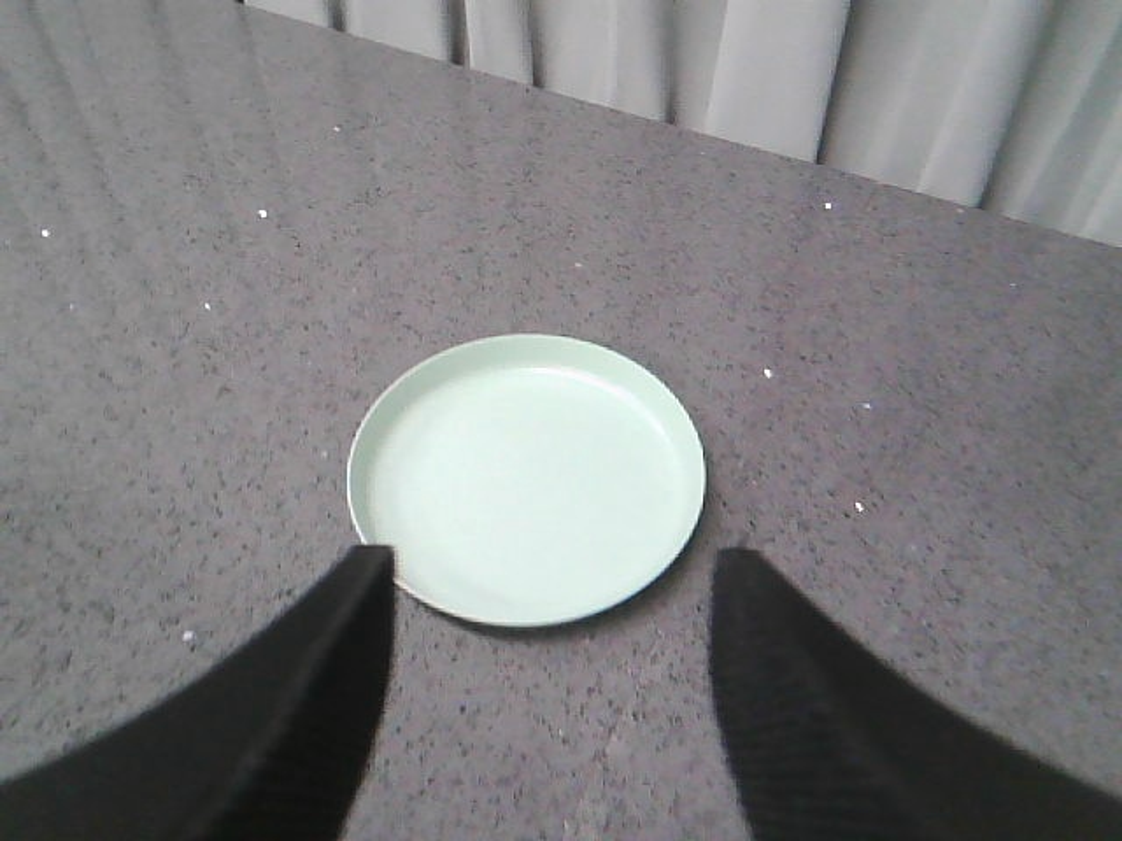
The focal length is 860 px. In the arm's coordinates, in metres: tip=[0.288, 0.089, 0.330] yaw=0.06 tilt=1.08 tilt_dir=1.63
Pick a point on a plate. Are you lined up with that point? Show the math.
Plate: at (526, 479)
Where the gripper would land if it went straight down: below the image
Offset right in the image ≈ -0.008 m
Offset up in the image ≈ 0.210 m
Image right, in the arm's axes = (cos(yaw), sin(yaw)) = (cos(0.06), sin(0.06)) = (0.998, 0.060)
Image up, in the arm's axes = (-sin(yaw), cos(yaw)) = (-0.060, 0.998)
Move = offset right · image right + offset up · image up = -0.008 · (0.998, 0.060) + 0.210 · (-0.060, 0.998) = (-0.021, 0.209) m
New position = tip + move = (0.288, 0.089) + (-0.021, 0.209) = (0.267, 0.298) m
Length of the move = √((-0.021)² + 0.209²) = 0.210 m
Lined up (within 0.02 m)? 0.210 ≥ 0.02, so no
